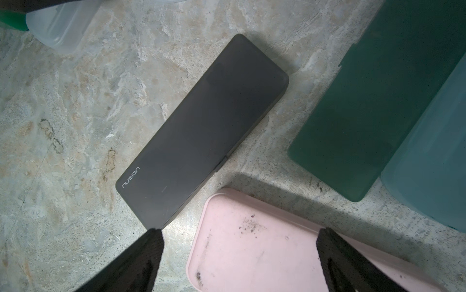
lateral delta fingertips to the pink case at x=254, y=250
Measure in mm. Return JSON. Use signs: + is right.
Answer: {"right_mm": 17}
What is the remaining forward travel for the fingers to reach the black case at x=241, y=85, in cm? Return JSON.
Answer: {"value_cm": 10.2}
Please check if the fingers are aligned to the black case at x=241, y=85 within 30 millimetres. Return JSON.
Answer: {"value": false}
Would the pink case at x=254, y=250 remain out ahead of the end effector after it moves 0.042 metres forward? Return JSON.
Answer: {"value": false}
